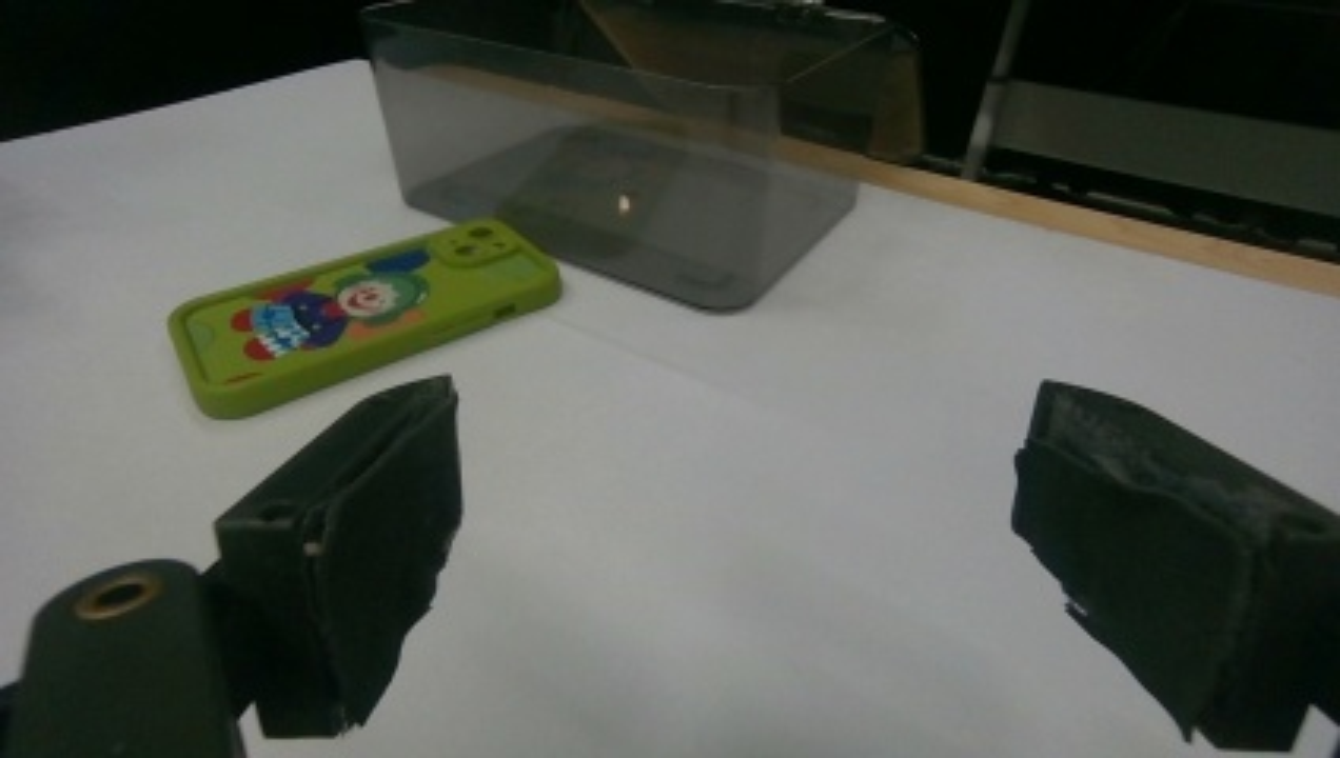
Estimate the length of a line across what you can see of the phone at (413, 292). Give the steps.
Real size ≈ 14.8 cm
Endpoints: (185, 369), (539, 251)
Size in the image = √((539 - 185)² + (369 - 251)²) = 373 px
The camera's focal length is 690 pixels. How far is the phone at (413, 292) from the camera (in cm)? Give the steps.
Depth = focal length × real size / size in the image = 690 × 14.8 / 373 = 27.4 cm
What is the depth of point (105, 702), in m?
0.048
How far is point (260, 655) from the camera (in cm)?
6.3
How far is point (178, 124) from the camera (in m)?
0.489
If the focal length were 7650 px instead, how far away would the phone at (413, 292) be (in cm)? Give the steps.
Depth = focal length × real size / size in the image = 7650 × 14.8 / 373 = 303.5 cm
